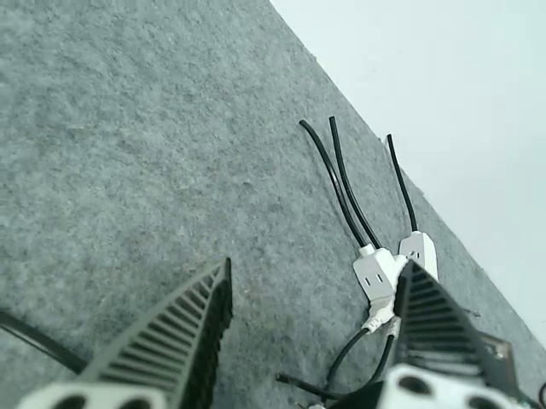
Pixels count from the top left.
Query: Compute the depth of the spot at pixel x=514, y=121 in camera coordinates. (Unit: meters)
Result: 0.412 m.
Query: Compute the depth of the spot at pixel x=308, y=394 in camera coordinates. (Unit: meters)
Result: 0.229 m.
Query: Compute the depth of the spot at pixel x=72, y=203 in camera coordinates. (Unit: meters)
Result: 0.175 m.
